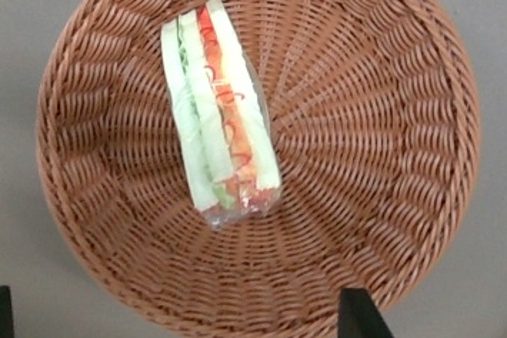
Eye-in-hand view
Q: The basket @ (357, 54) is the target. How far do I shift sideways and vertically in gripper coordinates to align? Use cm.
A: The in-plane displacement from the gripper axis to the basket @ (357, 54) amounts to 11.1 cm to the right and 5.8 cm up.
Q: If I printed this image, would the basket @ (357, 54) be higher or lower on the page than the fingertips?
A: In the image, the basket @ (357, 54) appears higher than the fingertips.
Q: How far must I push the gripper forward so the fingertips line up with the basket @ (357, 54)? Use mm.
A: The approach depth from the fingertips to the basket @ (357, 54) is about 243 mm.
